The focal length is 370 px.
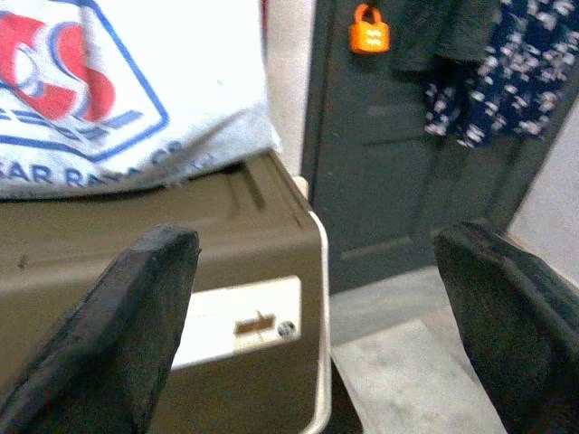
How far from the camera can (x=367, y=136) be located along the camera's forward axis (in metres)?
0.847

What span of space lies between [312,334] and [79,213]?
7.77 inches

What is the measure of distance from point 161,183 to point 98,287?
25.4 centimetres

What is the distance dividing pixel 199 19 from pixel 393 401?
0.888m

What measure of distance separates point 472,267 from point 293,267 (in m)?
0.174

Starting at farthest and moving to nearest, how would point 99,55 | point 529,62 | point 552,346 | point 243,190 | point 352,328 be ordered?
point 352,328 → point 529,62 → point 243,190 → point 99,55 → point 552,346

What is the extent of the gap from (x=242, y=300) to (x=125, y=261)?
0.180 metres

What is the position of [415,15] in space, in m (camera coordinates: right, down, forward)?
(0.238, -0.377, 0.686)

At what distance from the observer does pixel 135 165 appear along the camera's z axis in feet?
0.864

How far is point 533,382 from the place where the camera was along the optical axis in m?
0.065

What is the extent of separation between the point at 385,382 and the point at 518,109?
725 millimetres

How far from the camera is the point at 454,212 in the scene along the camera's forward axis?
1.097 meters

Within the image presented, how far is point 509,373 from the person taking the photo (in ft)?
0.235

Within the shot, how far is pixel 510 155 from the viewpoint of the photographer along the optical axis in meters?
1.043

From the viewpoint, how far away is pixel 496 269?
74 millimetres

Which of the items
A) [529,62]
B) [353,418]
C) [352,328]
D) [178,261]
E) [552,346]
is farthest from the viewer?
[352,328]

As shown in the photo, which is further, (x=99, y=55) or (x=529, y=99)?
(x=529, y=99)

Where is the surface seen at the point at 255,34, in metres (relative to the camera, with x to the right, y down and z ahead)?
(-0.030, -0.157, 0.316)

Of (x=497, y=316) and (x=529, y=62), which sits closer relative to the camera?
(x=497, y=316)

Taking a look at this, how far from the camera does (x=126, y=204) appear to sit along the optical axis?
0.285 metres

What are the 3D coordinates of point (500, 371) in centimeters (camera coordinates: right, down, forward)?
(4.3, 3.2, 7.5)

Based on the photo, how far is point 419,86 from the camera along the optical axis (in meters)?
0.813

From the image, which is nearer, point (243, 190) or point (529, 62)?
point (243, 190)
